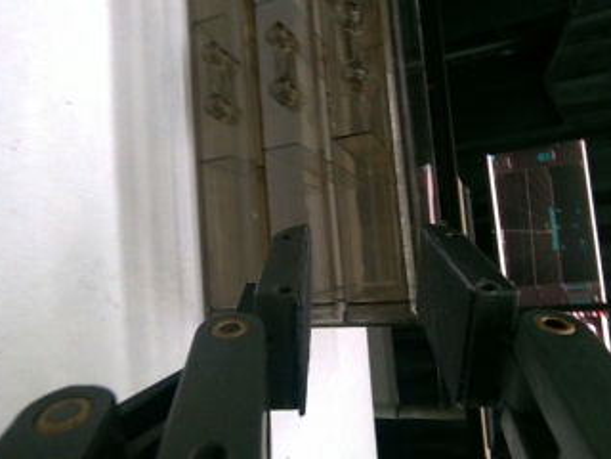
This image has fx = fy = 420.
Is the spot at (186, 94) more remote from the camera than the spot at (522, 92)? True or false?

false

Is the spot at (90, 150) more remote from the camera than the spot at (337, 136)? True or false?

false

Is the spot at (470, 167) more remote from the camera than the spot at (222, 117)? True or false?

true

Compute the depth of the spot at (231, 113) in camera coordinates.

approx. 7.8 inches

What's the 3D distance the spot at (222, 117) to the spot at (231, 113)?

approx. 0.2 inches

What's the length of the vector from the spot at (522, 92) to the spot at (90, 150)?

approx. 71.9 inches

